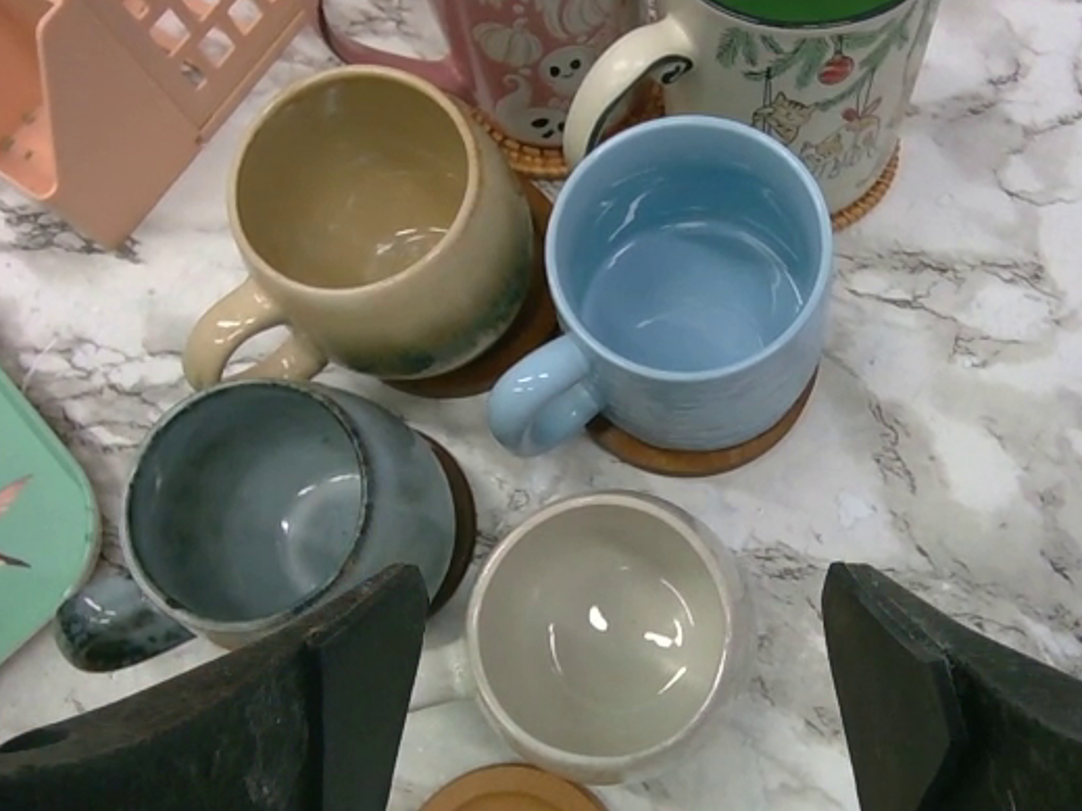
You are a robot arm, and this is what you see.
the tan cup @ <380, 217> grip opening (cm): 10
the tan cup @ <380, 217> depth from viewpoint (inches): 13
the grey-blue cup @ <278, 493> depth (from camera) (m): 0.32
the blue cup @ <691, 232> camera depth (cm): 33
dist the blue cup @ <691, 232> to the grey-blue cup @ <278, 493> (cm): 19
